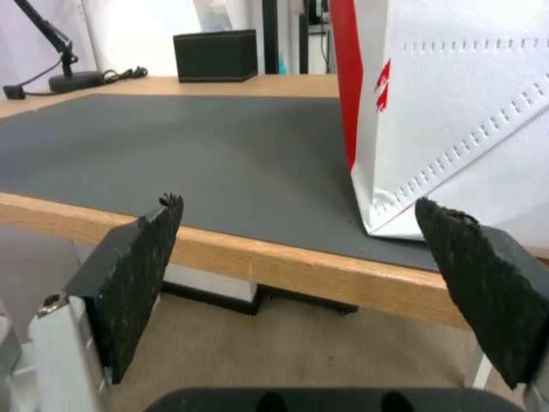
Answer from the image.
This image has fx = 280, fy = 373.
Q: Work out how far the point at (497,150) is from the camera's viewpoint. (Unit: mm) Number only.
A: 174
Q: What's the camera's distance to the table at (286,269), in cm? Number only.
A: 22.4
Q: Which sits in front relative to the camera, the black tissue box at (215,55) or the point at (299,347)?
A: black tissue box at (215,55)
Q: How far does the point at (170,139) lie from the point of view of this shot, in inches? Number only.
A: 16.6
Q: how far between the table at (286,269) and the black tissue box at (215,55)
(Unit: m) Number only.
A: 0.641
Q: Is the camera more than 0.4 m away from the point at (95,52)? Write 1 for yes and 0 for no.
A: 1
